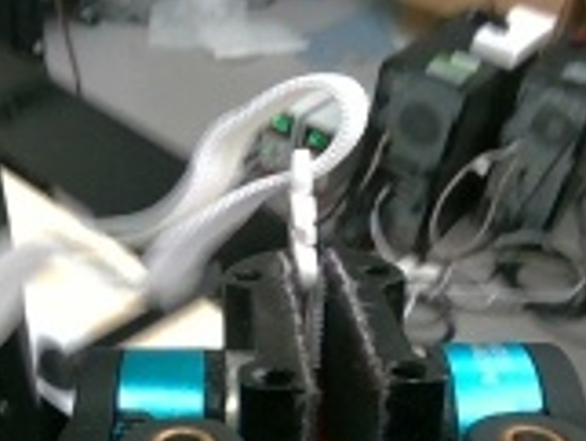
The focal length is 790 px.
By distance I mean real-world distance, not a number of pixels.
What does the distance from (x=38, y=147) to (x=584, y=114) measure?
1.491 meters

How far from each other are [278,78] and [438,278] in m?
0.928

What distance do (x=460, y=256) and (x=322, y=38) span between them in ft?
3.765

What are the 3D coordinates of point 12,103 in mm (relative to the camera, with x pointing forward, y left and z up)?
(156, 56, 23)

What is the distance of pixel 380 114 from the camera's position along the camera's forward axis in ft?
4.935

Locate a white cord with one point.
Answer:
(256,184)

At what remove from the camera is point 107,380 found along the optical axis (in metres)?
0.081

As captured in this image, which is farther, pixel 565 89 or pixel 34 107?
pixel 565 89

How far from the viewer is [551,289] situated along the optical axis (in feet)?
5.108

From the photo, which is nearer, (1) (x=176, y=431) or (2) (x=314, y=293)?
(1) (x=176, y=431)

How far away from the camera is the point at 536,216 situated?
5.365ft

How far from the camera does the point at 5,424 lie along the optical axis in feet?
0.997

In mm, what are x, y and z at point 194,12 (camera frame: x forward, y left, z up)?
(2547, 315, 651)

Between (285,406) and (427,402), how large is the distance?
0.046ft

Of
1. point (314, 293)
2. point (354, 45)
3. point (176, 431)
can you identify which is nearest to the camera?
point (176, 431)

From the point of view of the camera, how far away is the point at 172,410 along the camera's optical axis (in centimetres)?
7.9

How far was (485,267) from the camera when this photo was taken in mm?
1578

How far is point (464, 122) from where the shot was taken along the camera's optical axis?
1.456 meters
